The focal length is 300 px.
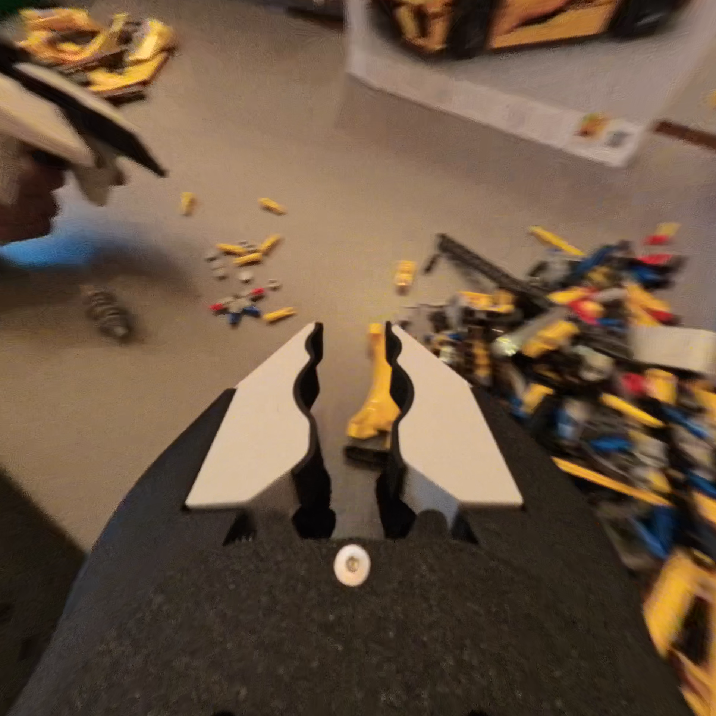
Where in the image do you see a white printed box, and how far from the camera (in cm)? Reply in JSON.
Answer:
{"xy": [503, 89], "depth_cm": 25.2}

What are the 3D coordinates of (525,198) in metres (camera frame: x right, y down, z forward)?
(0.137, -0.130, 0.245)

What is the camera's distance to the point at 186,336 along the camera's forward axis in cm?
21.3

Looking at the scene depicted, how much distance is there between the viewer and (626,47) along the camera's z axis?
0.21 m

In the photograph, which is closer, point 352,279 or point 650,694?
point 650,694

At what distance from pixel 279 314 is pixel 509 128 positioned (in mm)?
267

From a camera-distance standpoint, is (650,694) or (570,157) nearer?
(650,694)

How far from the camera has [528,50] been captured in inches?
9.00

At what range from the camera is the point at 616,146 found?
24.4cm

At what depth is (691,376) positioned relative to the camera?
0.16 meters

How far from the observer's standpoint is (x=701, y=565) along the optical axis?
0.428 ft

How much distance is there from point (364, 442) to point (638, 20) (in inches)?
12.76

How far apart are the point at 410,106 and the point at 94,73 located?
32.7 centimetres

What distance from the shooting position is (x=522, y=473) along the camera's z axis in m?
0.07

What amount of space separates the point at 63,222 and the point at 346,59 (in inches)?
12.55

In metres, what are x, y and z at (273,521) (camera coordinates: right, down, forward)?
(-0.017, 0.032, 0.059)

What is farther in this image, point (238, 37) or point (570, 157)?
point (238, 37)

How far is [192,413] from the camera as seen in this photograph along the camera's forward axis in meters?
0.19
